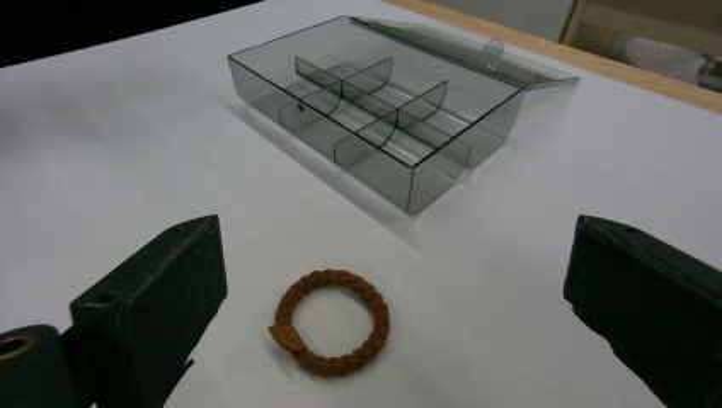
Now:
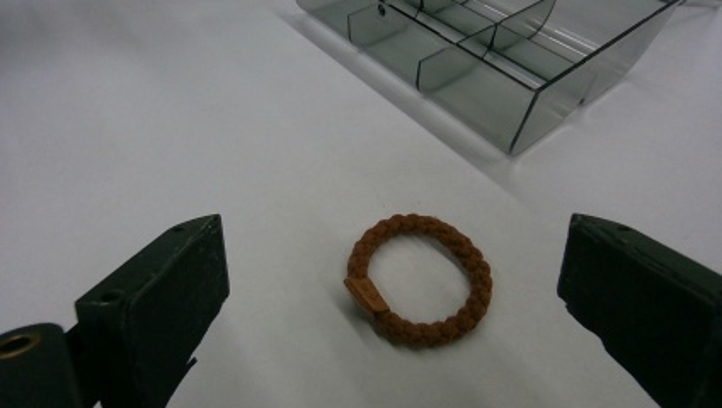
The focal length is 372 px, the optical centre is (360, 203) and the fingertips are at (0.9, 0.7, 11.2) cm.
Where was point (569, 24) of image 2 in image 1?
[462, 102]
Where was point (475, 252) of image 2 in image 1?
[377, 296]
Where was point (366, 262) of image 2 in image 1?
[290, 311]
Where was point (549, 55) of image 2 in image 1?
[437, 132]
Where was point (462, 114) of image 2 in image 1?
[371, 184]
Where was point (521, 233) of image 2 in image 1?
[417, 277]
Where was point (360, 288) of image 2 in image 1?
[281, 333]
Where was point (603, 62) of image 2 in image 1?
[477, 135]
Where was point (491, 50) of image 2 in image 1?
[397, 128]
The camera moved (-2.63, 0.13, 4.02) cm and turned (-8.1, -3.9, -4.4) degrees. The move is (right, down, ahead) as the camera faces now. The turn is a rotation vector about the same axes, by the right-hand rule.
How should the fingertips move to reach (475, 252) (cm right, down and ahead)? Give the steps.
In image 1: (377, 296)
Lens distortion: small
Without the rotation = (377, 296) rotated by (8.1, 3.9, 4.4) degrees = (397, 244)
Shift in x = 397 - 475 = -78 px
Pixels from centre = 397 - 360 = 37 px
Depth = (focal length * move right - pixels from centre * move ahead) / shift = (372 * (-2.63) - 37 * 4.02) / (-78) = (-978.36 - 148.74) / (-78) = -1127.1 / (-78) = 14.4 cm
Right of the camera = (x - centre x) * depth / focal length = (475 - 360) * 14.4 / 372 = 4.5 cm
Down from the camera = (y - centre y) * depth / focal length = (252 - 203) * 14.4 / 372 = 1.9 cm
From the fingertips = (right, down, depth) - fingertips = (4.5, 1.9, 14.4) - (0.9, 0.7, 11.2) = (3.6, 1.2, 3.2) cm
Between the fingers? no
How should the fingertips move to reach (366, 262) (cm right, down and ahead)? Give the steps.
In image 1: (290, 311)
Lens distortion: small
Without the rotation = (290, 311) rotated by (8.1, 3.9, 4.4) degrees = (312, 251)
Shift in x = 312 - 366 = -54 px
Pixels from centre = 312 - 360 = -48 px
Depth = (focal length * move right - pixels from centre * move ahead) / shift = (372 * (-2.63) - (-48) * 4.02) / (-54) = (-978.36 - (-192.96)) / (-54) = -785.4 / (-54) = 14.5 cm
Right of the camera = (x - centre x) * depth / focal length = (366 - 360) * 14.5 / 372 = 0.2 cm
Down from the camera = (y - centre y) * depth / focal length = (262 - 203) * 14.5 / 372 = 2.3 cm
From the fingertips = (right, down, depth) - fingertips = (0.2, 2.3, 14.5) - (0.9, 0.7, 11.2) = (-0.7, 1.6, 3.3) cm
Between the fingers? no
